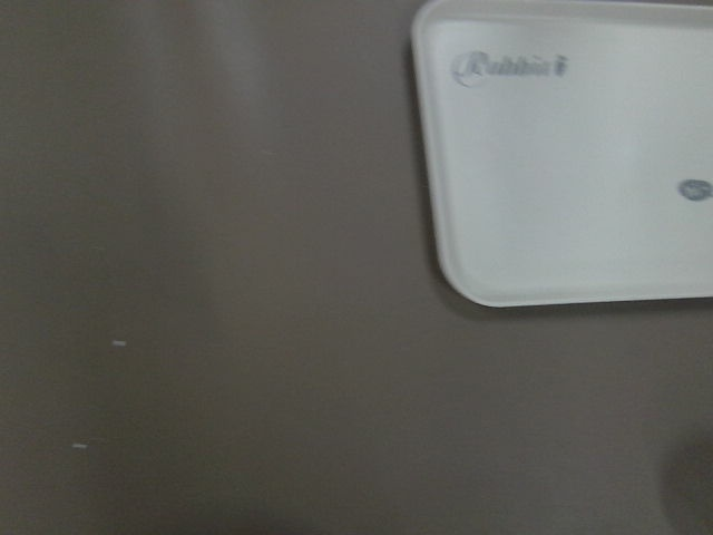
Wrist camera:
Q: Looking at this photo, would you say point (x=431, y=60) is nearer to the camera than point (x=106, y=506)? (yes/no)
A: No
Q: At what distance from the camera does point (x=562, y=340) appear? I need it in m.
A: 0.351m
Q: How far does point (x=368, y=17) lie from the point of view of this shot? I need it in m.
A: 0.372m
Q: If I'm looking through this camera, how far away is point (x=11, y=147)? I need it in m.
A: 0.330m
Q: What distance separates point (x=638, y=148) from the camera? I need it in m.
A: 0.378m
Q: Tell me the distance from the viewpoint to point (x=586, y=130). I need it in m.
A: 0.376m
